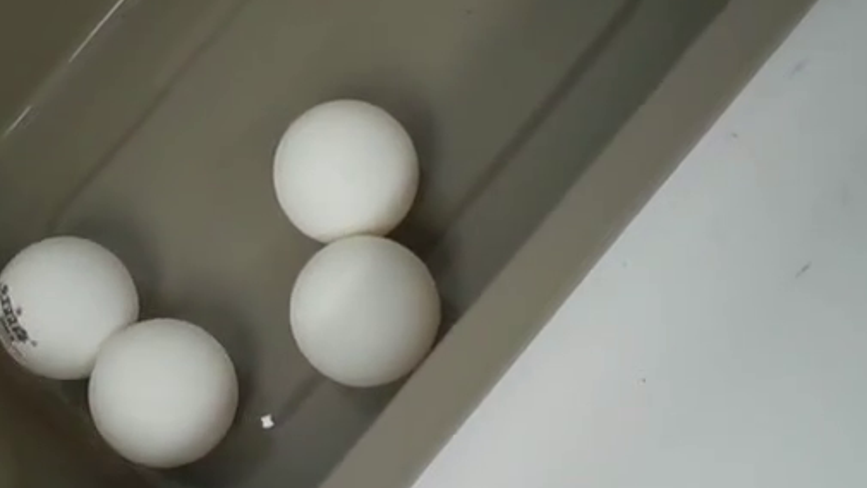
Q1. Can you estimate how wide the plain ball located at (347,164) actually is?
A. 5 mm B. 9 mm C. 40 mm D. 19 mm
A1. C.

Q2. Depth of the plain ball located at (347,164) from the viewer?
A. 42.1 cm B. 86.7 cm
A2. A.

